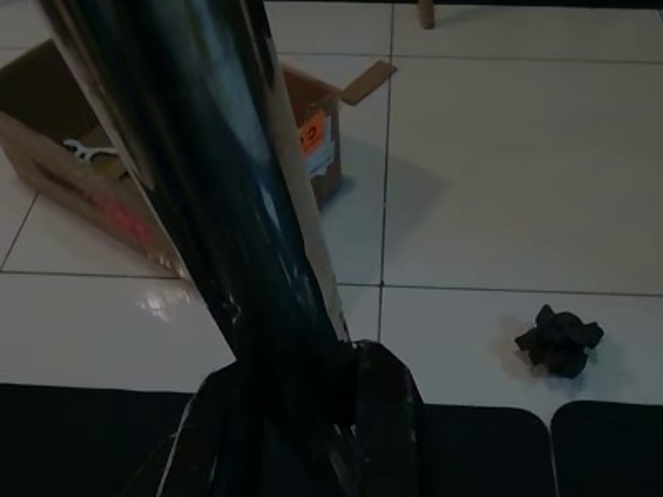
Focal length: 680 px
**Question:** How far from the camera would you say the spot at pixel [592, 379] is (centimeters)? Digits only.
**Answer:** 81.1

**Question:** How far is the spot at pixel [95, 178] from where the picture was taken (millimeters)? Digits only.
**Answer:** 875

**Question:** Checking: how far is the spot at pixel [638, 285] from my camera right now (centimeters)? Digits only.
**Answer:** 89.9

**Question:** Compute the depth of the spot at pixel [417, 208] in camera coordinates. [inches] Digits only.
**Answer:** 40.1

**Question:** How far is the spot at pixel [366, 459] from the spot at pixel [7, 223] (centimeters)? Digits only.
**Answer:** 109.4

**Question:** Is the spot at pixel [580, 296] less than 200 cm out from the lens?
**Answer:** yes

